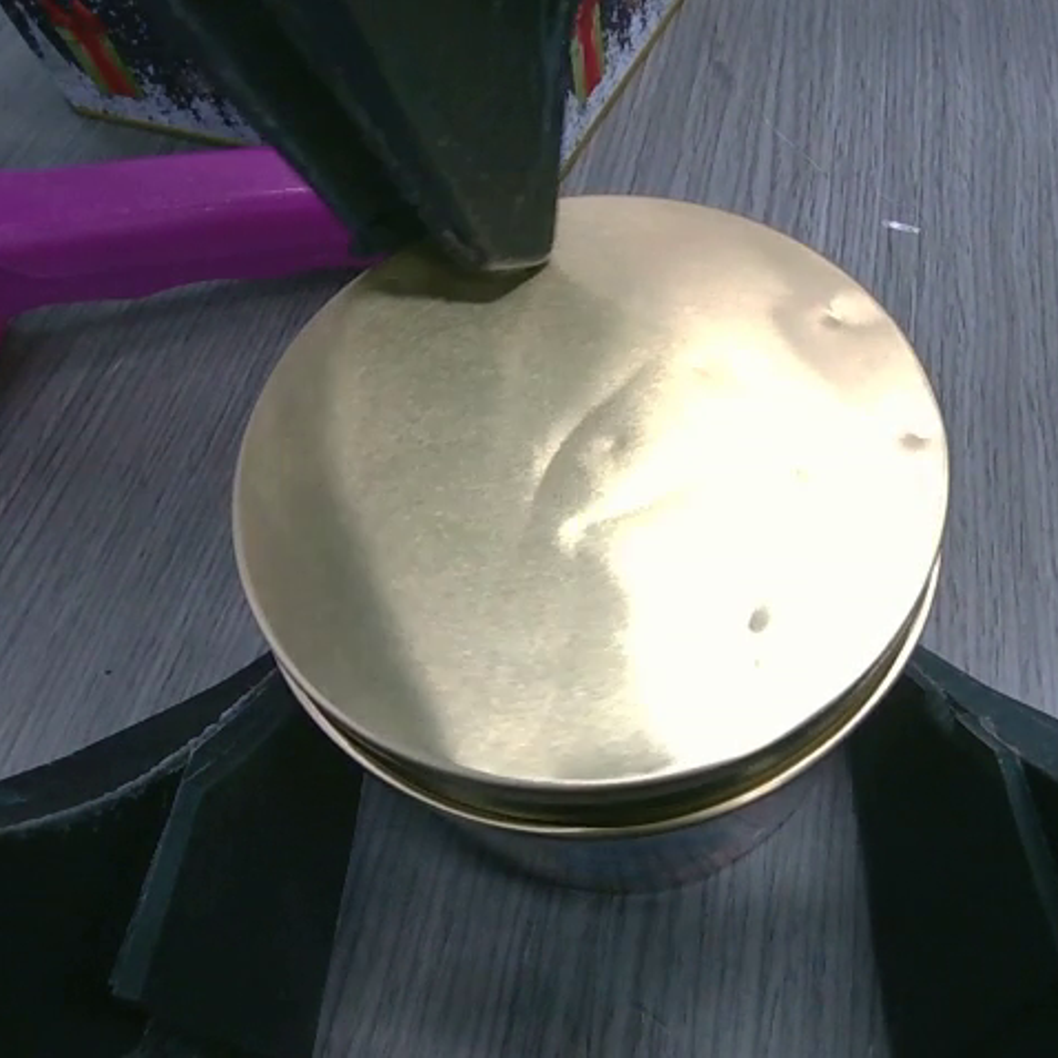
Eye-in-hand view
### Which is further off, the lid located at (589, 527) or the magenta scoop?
The magenta scoop.

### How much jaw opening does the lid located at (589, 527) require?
Roughly 0.076 metres.

